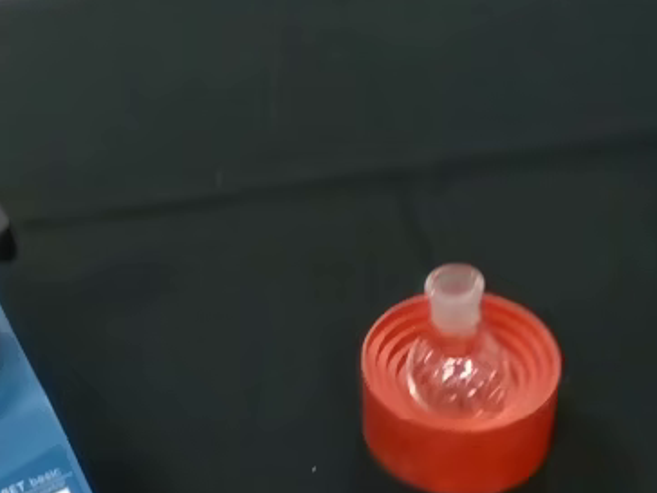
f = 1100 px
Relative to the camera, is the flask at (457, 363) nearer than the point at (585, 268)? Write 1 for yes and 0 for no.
1
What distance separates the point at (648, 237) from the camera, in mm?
Roughly 683 mm from the viewpoint.
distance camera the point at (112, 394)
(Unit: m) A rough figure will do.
Its depth is about 0.60 m.
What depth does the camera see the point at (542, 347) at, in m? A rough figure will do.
Maybe 0.55 m.
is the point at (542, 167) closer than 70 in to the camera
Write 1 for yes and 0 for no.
1
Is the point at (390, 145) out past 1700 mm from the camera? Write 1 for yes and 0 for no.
0
